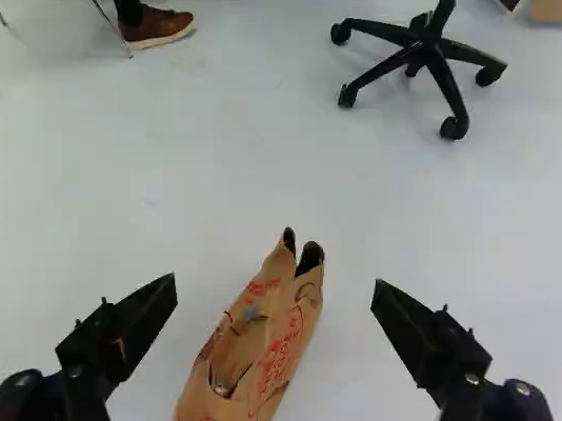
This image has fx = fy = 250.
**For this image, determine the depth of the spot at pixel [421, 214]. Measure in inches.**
About 30.2 in.

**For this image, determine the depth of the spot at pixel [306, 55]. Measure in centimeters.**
About 108.5 cm.

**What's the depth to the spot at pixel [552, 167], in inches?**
About 34.3 in.

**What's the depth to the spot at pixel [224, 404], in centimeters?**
About 25.1 cm.

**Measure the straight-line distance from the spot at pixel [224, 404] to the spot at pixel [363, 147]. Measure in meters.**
About 0.822 m.

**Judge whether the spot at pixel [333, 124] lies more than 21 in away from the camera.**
Yes.

